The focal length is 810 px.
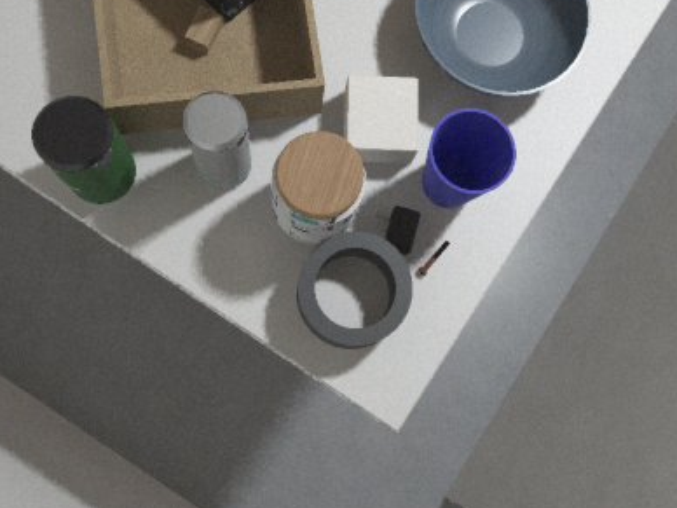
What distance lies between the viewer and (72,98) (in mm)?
691

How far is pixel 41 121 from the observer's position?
27.00 inches

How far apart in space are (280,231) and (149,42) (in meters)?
0.233

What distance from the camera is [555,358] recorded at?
146.3cm

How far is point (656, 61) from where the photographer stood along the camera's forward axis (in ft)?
5.868

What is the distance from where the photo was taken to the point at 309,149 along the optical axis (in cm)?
71.0

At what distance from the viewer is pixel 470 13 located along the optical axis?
862 mm

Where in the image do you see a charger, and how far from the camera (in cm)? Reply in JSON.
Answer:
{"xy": [400, 227], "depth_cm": 79.5}

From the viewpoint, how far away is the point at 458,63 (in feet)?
2.777

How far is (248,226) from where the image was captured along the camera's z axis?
807 mm

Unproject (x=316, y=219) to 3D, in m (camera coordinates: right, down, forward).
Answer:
(-0.019, -0.031, 0.710)

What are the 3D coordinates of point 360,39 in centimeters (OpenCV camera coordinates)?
(2.3, -22.5, 85.1)

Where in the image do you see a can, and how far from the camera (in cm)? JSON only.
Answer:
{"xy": [218, 138], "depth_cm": 68.2}

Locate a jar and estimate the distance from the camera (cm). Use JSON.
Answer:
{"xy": [316, 185], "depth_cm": 70.4}
